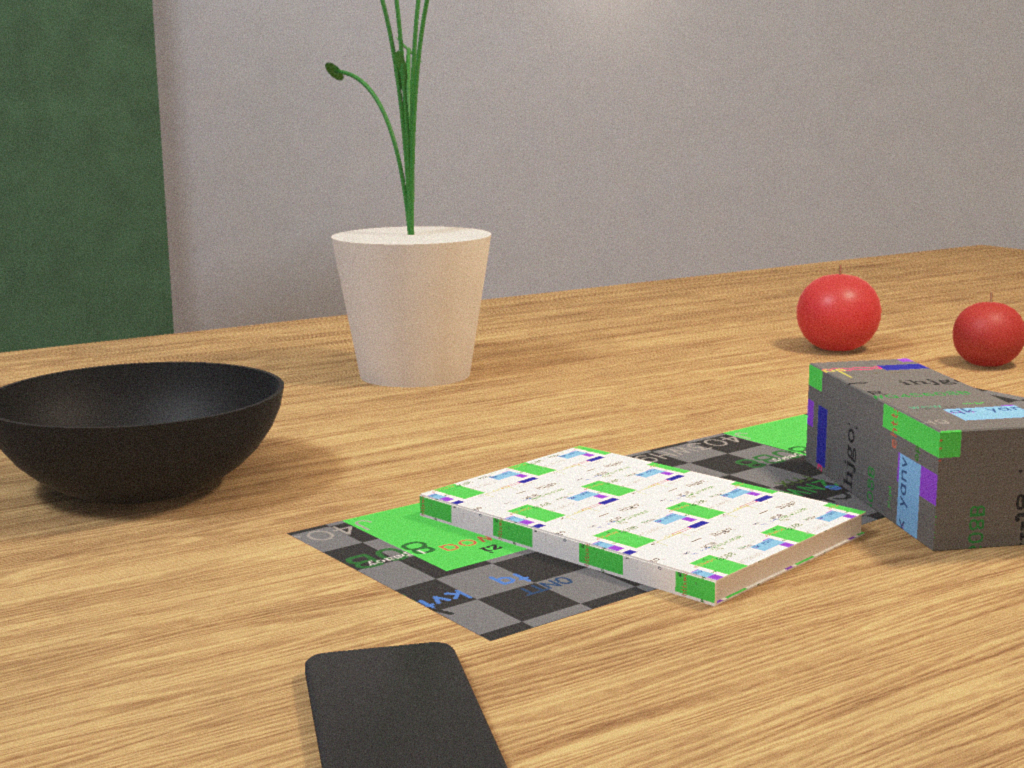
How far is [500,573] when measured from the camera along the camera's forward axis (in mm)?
755

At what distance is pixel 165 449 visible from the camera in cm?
83.6

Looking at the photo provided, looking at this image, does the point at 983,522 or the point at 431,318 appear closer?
the point at 983,522

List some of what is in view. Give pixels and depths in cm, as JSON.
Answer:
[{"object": "bowl", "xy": [137, 449], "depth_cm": 82.9}]

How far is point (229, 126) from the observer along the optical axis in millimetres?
3628

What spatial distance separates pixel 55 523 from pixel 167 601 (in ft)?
0.55

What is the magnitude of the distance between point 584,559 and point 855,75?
10.303ft

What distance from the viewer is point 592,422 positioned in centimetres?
108.5

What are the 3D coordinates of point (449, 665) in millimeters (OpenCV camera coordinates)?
(-28, 128, 619)

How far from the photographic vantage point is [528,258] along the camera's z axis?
3.72 m

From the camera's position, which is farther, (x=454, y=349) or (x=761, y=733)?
(x=454, y=349)

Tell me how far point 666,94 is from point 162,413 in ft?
9.29

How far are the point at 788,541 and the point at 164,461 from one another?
1.247ft

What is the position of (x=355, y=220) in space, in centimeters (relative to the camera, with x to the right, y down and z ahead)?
(-42.4, -44.3, 369.0)

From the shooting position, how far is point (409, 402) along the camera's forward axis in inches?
45.63

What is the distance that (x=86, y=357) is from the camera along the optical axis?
53.66 inches

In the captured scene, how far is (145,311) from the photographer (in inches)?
92.37

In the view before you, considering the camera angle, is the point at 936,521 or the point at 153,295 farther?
the point at 153,295
